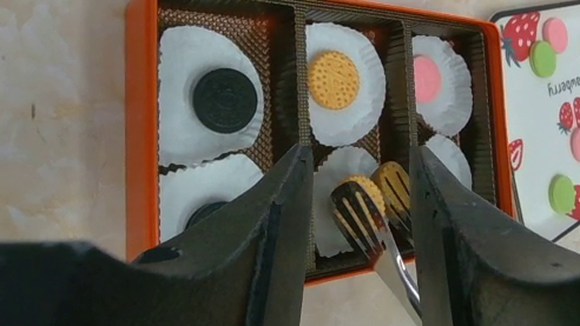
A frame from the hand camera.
If you widened the canvas to add room next to the black cookie near <224, 95> on the side away from the green cookie near <561, 188>, which edge would you extend, right or left? left
In standard image coordinates, is the x value of the pink cookie near <554, 30> less than half the image width? no
Would a depth camera at this viewpoint give the green cookie near <561, 188> a greater depth reading than the black cookie near <224, 95>? yes
If sunlight bounced off a mirror at the black cookie near <224, 95> and landed on the green cookie near <561, 188>, which way in the frame would the reflected light travel, left or right? right
